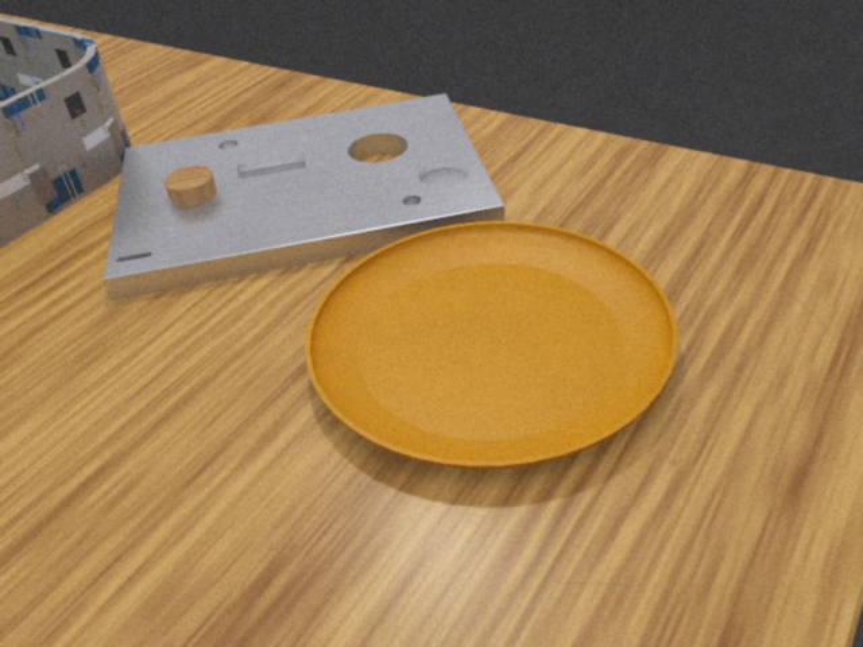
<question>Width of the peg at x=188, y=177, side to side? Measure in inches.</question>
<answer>1 in.</answer>
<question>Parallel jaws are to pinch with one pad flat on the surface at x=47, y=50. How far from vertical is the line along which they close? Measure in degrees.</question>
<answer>90 degrees.</answer>
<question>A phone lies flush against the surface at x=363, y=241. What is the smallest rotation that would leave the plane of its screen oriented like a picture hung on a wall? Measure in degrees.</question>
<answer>0 degrees.</answer>
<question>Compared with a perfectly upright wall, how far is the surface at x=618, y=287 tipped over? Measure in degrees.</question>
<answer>71 degrees.</answer>
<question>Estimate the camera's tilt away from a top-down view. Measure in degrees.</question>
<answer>50 degrees.</answer>
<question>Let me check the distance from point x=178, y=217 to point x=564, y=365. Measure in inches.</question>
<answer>9 in.</answer>
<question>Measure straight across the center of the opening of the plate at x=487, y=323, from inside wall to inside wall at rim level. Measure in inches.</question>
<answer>6 in.</answer>
